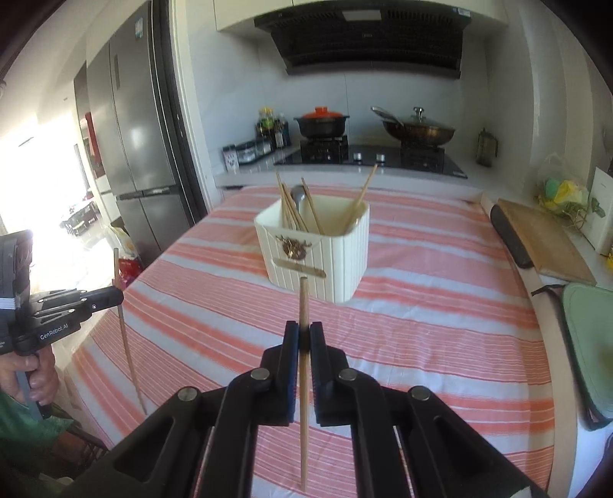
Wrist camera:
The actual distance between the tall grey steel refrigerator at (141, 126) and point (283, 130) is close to 30 inches.
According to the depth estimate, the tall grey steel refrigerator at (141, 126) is 31 inches from the camera.
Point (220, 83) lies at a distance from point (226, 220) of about 28 inches.
